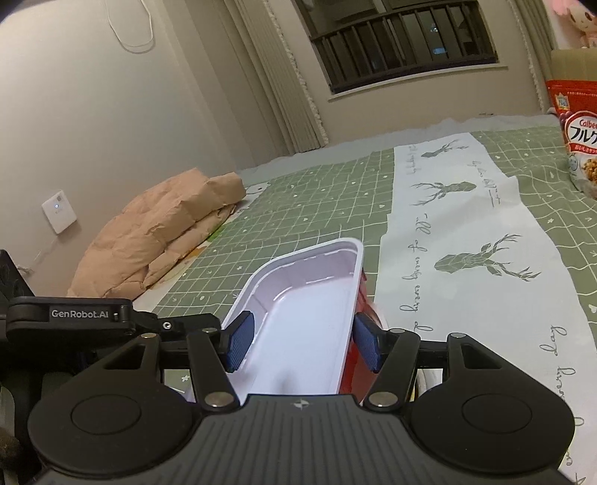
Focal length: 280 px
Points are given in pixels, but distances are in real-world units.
Question: Now find how far the point at x=81, y=134 is from the point at x=112, y=282.
Answer: About 888 mm

Question: quick q: the point at x=81, y=134 under 600 mm from the cam? (Y/N)
Answer: N

Question: How far apart, point to point, are the point at x=299, y=73 and the point at x=464, y=194?
Answer: About 1959 mm

Question: camera-to-point at x=162, y=103 minus camera-to-point at x=112, y=282?
Answer: About 665 mm

Question: Estimate how far from the lens the point at x=299, y=73 is.
Answer: About 1923 mm

